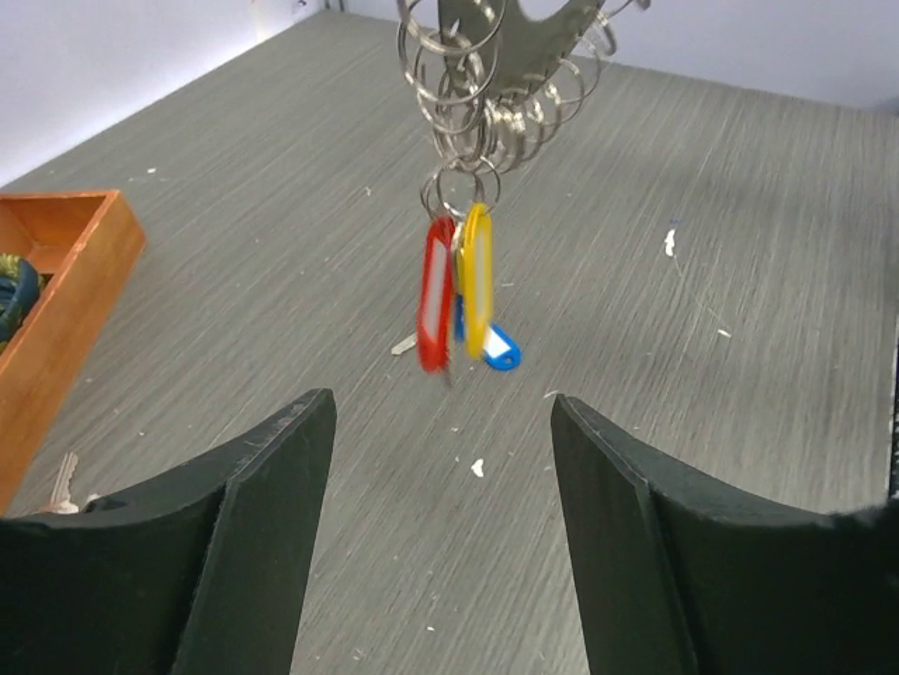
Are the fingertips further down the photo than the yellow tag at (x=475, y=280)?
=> Yes
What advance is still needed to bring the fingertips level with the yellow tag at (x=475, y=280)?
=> 1.8 inches
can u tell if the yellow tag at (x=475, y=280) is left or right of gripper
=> Right
